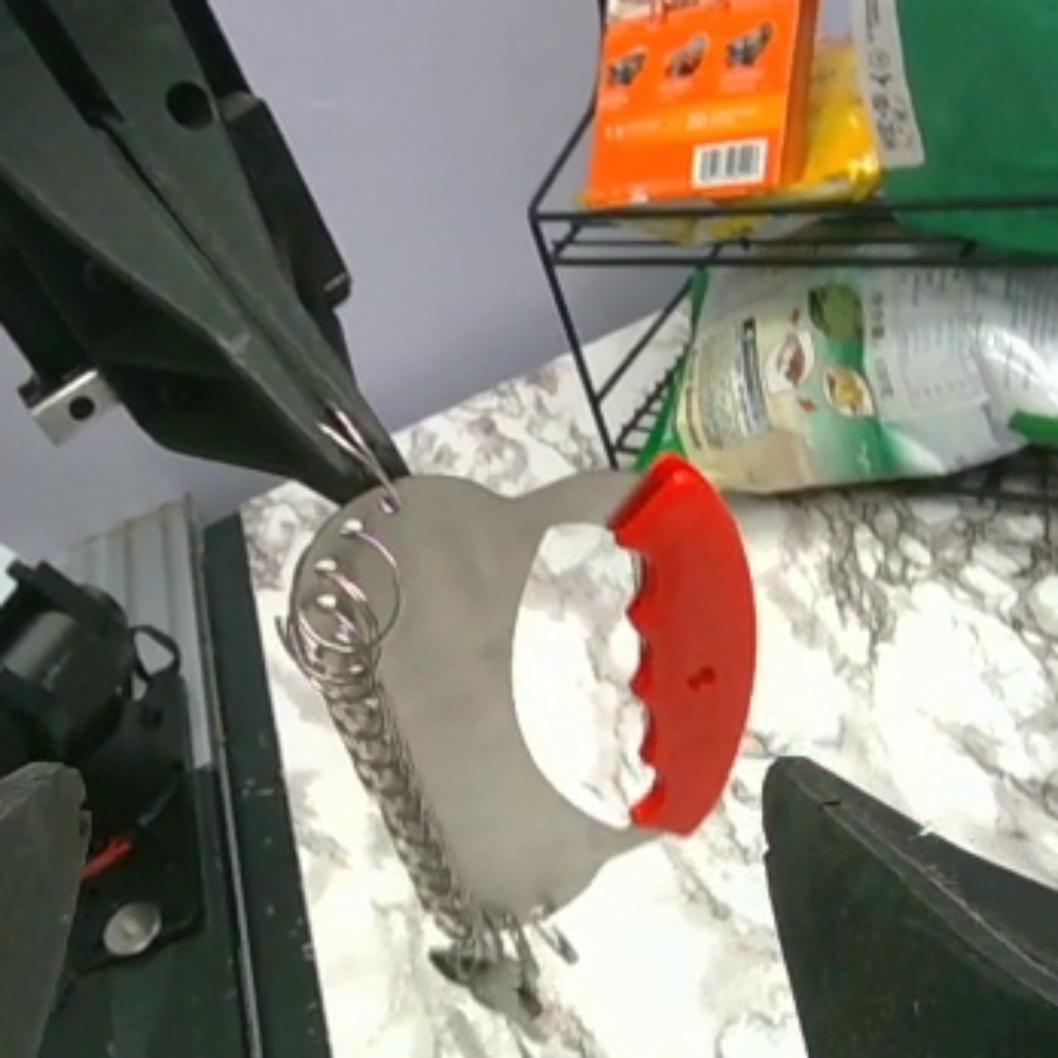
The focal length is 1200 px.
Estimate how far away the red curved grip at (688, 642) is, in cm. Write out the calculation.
Real span ~ 2.1 cm
Opposite edges: (642, 646), (755, 637)
Span in the image = sqrt((755 - 642)**2 + (646 - 637)**2) = 113 px
Distance = focal length * real span / span in the image = 1200 * 2.1 / 113 = 22.3 cm
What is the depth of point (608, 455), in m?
0.701
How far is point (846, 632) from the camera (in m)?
0.562
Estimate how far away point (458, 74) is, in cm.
73.0
